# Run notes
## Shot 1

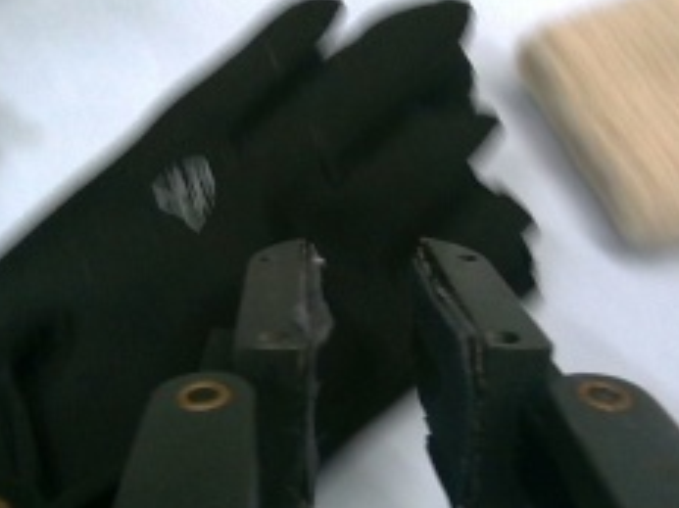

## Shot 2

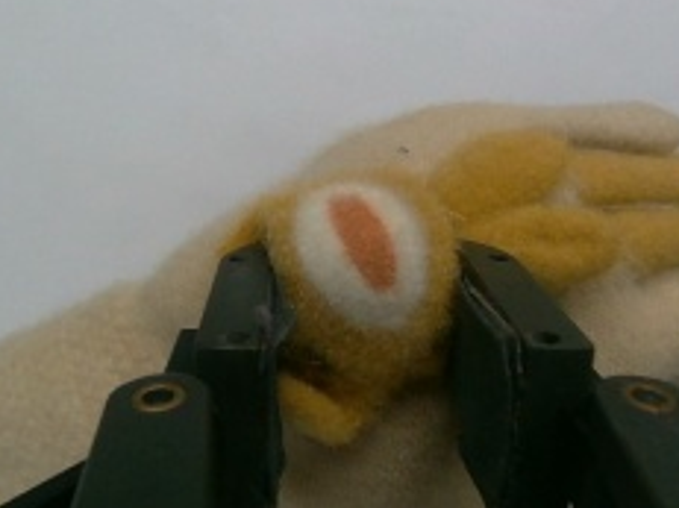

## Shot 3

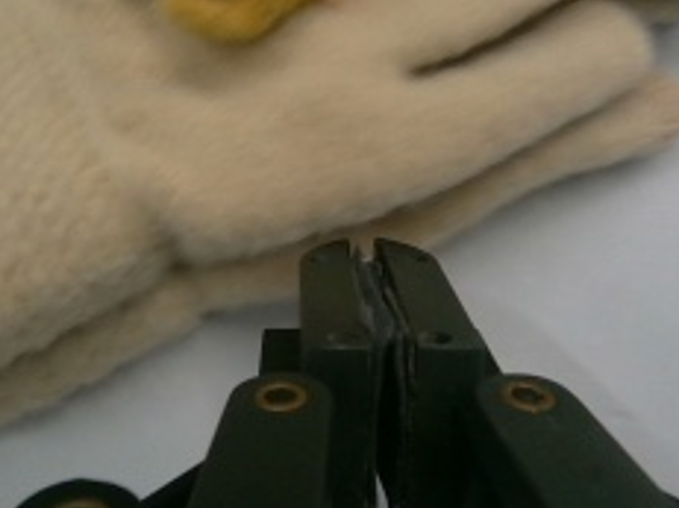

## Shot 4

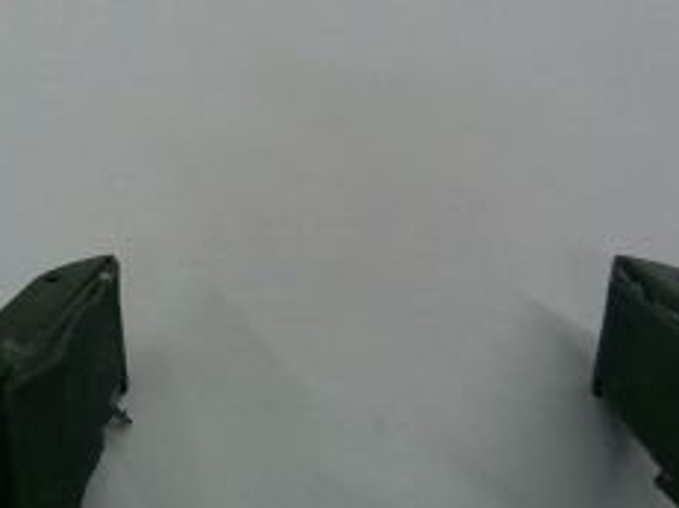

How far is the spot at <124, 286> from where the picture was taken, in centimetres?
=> I'd estimate 11.4 cm.
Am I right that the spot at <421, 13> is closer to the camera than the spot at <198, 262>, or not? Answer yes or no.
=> no
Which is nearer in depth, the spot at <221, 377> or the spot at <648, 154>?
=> The spot at <221, 377> is the nearer one.
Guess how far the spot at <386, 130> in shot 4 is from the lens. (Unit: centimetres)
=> That's 13.2 cm.
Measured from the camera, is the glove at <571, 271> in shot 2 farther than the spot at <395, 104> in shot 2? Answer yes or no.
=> no
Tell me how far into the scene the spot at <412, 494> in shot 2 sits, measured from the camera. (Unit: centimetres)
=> 10.4 cm, roughly.
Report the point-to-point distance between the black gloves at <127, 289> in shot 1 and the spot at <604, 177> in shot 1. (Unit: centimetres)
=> Roughly 12.8 cm.
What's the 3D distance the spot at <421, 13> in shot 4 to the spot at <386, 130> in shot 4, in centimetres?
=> I'd say 3.6 cm.
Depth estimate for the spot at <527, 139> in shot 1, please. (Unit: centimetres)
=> Depth: 19.3 cm.
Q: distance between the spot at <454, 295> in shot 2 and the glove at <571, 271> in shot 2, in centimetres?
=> Roughly 3.3 cm in a straight line.
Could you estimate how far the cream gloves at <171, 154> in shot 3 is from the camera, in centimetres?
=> The camera is 9.2 cm from the cream gloves at <171, 154> in shot 3.
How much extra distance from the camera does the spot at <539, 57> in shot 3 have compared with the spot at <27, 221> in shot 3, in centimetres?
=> 2.1 cm behind.
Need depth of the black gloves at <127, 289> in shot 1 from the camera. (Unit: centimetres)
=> The black gloves at <127, 289> in shot 1 sits about 16.6 cm away.
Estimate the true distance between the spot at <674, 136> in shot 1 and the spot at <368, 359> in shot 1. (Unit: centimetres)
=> roughly 9.7 cm
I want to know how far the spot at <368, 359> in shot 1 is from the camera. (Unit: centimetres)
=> About 15.1 cm.
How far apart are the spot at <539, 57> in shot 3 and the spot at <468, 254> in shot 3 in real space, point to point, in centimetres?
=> I get 4.0 cm.
